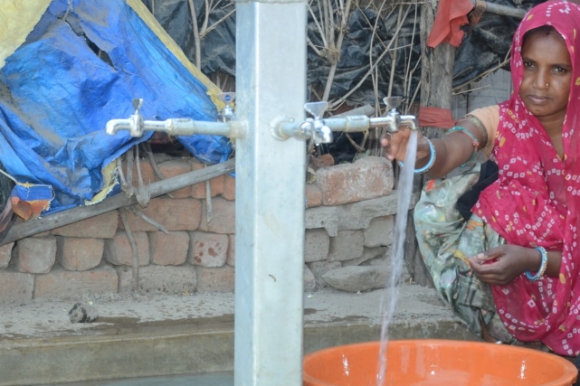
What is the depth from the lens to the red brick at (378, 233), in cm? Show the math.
Edge pixels: (379, 217), (379, 246)
Real size parallel to the image plane ≈ 13.3 cm
Size in the image = 246 − 217 = 29 px
Focal length ≈ 1070 px
Depth = focal length × real size / size in the image = 1070 × 13.3 / 29 = 490.7 cm
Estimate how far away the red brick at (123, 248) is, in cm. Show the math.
Edge pixels: (105, 249), (149, 249)
Real size parallel to the image plane ≈ 18.3 cm
Size in the image = 149 − 105 = 44 px
Depth = focal length × real size / size in the image = 1070 × 18.3 / 44 = 445.0 cm
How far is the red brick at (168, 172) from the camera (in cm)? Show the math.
Edge pixels: (142, 169), (193, 169)
Real size parallel to the image plane ≈ 20.9 cm
Size in the image = 193 − 142 = 51 px
Depth = focal length × real size / size in the image = 1070 × 20.9 / 51 = 438.5 cm
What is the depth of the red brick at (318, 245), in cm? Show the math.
Edge pixels: (317, 228), (317, 261)
Real size parallel to the image plane ≈ 14.5 cm
Size in the image = 261 − 228 = 33 px
Depth = focal length × real size / size in the image = 1070 × 14.5 / 33 = 470.2 cm
